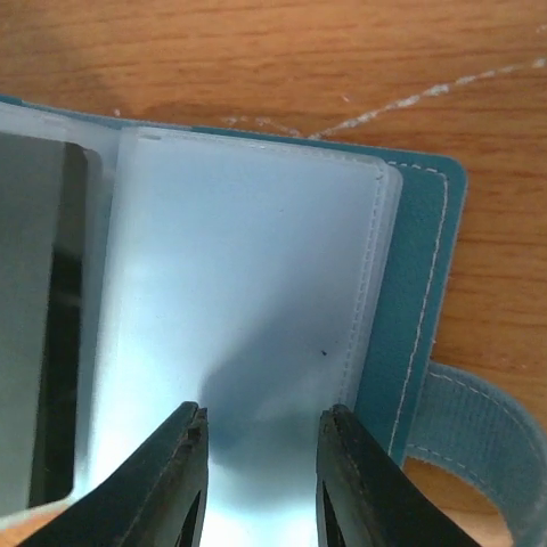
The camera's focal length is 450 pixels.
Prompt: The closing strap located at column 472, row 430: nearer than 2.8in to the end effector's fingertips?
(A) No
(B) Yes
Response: (B) Yes

